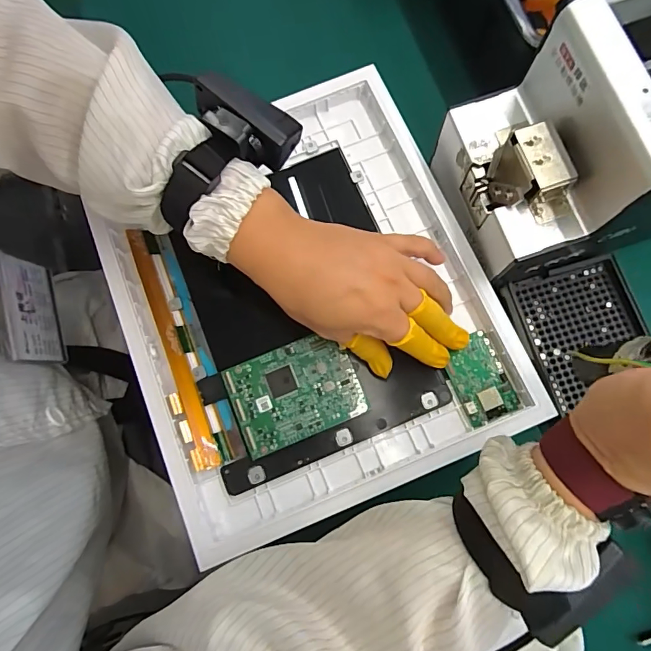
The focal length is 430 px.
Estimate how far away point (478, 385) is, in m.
0.324
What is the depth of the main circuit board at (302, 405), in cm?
32.8
